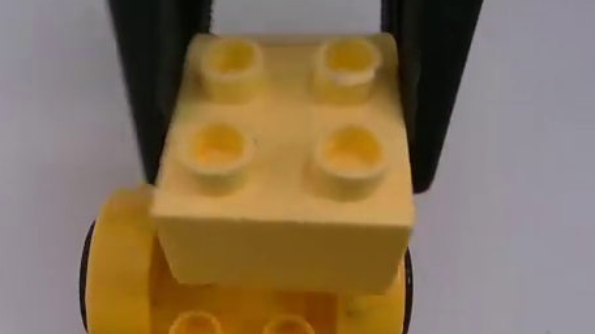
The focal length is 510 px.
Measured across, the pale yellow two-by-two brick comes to 3.2 centimeters.
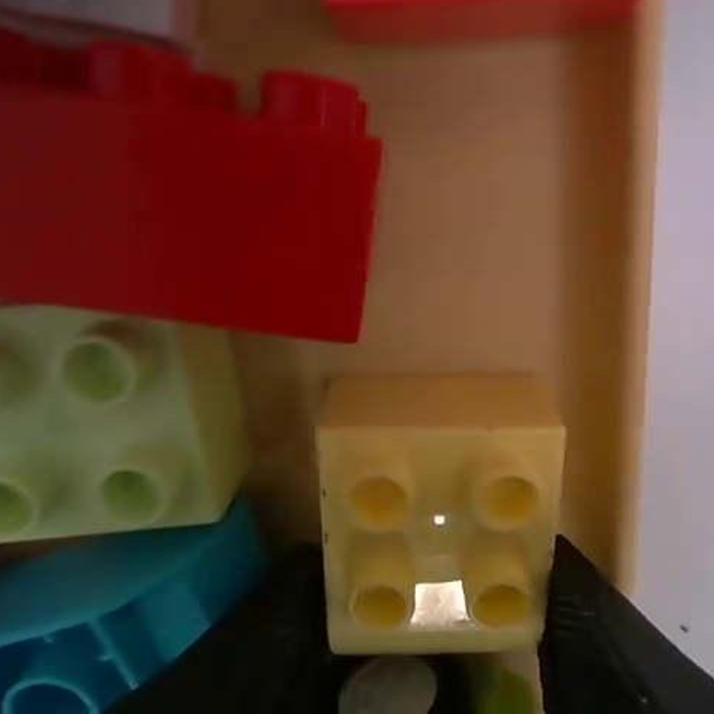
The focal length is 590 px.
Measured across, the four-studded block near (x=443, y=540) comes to 3.1 centimeters.
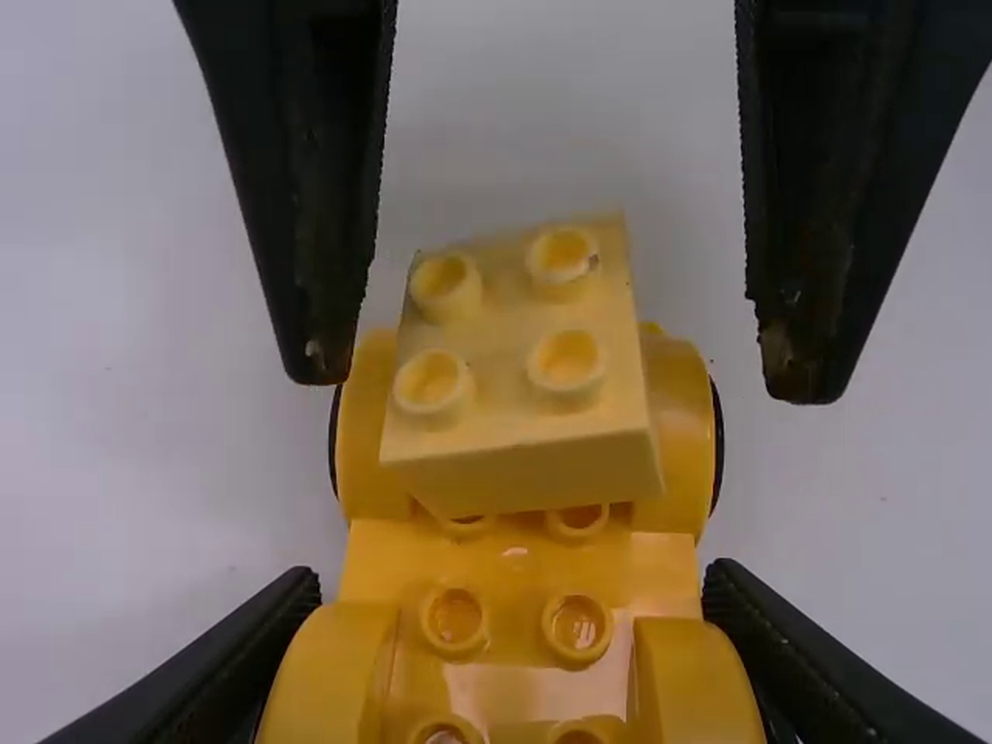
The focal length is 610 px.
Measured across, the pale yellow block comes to 3.1 centimeters.
